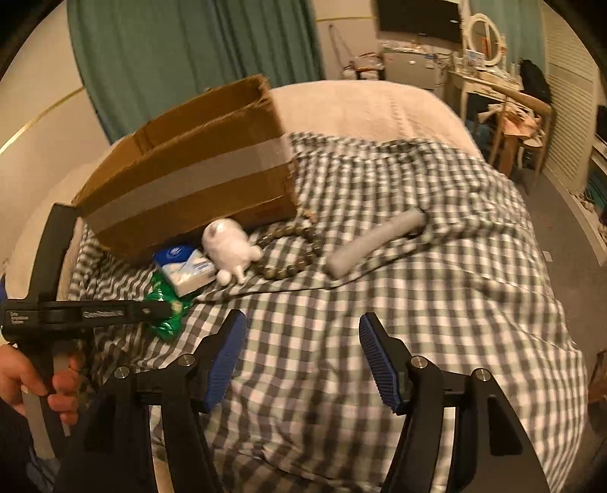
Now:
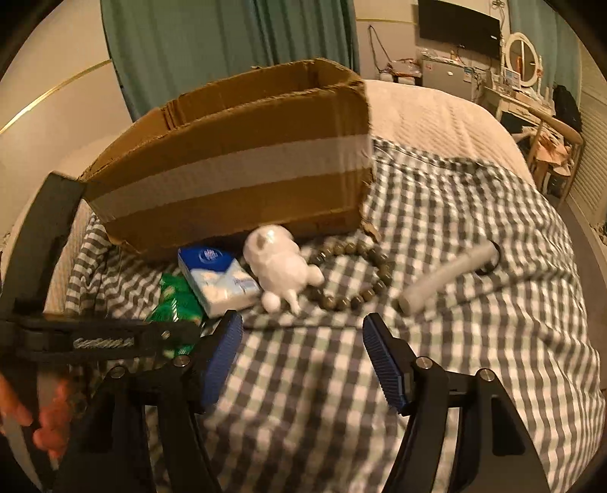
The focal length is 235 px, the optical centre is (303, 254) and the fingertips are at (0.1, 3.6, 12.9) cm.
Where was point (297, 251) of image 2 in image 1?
[244, 237]
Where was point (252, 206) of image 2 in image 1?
[203, 206]
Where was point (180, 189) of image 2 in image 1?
[148, 200]
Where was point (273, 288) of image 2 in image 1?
[225, 267]
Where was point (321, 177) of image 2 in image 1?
[250, 177]
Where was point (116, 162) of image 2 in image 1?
[99, 187]
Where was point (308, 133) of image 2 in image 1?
[233, 145]
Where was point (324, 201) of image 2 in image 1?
[257, 195]
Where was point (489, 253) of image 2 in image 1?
[415, 218]
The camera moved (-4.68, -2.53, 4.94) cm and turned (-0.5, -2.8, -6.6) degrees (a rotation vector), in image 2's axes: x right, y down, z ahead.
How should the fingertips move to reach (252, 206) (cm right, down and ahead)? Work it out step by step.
Same point in image 1: (203, 206)
Lens distortion: too large to triangulate
Depth by eye ≈ 18.6 cm
Right of the camera = (x − centre x) × depth / focal length = (252 − 303) × 18.6 / 235 = -4.0 cm
Down from the camera = (y − centre y) × depth / focal length = (206 − 254) × 18.6 / 235 = -3.8 cm
Offset = (right, down, depth) − fingertips = (-4.0, -3.8, 18.6) − (0.1, 3.6, 12.9) = (-4.1, -7.4, 5.7) cm
Between the fingers? no
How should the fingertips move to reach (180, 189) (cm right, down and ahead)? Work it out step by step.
Same point in image 1: (148, 200)
Lens distortion: too large to triangulate
Depth by eye ≈ 16.3 cm
Right of the camera ≈ -9.7 cm
Down from the camera ≈ -5.2 cm
Offset = (right, down, depth) − fingertips = (-9.7, -5.2, 16.3) − (0.1, 3.6, 12.9) = (-9.8, -8.8, 3.4) cm
Between the fingers? no
